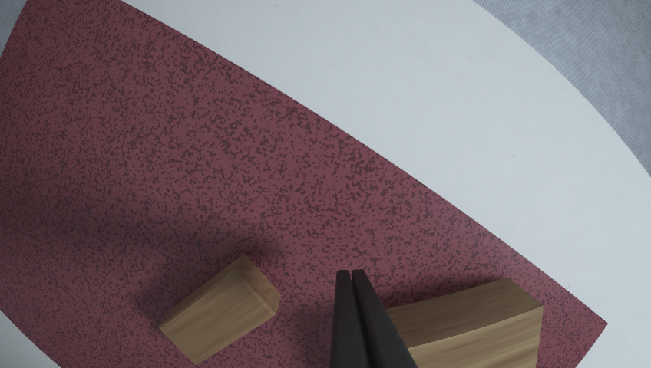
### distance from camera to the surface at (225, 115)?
That's 162 mm.

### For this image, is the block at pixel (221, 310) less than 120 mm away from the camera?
no

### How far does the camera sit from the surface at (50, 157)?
I'd estimate 163 mm.

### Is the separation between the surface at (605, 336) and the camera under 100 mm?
no

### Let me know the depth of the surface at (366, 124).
It's roughly 165 mm from the lens.

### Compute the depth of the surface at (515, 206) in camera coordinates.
Estimated at 172 mm.

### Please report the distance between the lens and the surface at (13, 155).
Somewhere near 162 mm.

